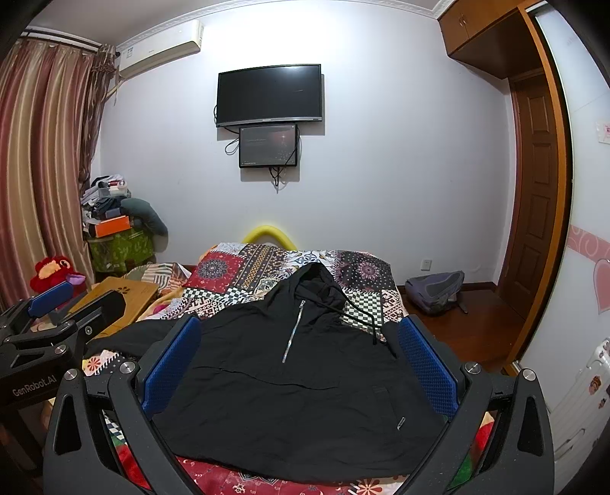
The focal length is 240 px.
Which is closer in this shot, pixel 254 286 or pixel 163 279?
pixel 254 286

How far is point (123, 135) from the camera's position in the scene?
1465 millimetres

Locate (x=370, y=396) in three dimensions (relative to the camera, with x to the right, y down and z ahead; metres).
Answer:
(0.123, 0.244, 0.329)

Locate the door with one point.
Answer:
(534, 183)

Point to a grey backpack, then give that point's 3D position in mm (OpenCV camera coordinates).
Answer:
[435,291], at (943, 271, 1388)

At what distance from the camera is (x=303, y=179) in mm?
1542

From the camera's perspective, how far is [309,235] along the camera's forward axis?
5.496ft

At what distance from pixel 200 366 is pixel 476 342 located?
5.033 ft

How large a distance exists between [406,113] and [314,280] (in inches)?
55.39

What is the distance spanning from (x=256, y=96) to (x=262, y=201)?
758mm

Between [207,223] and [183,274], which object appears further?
[207,223]

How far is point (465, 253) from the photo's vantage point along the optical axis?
1.618 m

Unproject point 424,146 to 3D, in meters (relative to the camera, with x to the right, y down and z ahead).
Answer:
(0.917, -0.766, 1.383)

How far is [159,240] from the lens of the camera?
69.36 inches

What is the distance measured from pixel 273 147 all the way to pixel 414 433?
5.078ft

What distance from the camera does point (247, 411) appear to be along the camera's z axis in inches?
11.92

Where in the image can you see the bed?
[290,263]

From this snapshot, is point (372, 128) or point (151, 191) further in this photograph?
point (151, 191)

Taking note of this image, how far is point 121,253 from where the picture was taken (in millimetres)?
1322

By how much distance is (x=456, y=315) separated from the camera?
54.35 inches

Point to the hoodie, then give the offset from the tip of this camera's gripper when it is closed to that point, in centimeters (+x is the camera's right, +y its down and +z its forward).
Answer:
(297, 392), offset (0.0, 20.9, 22.7)
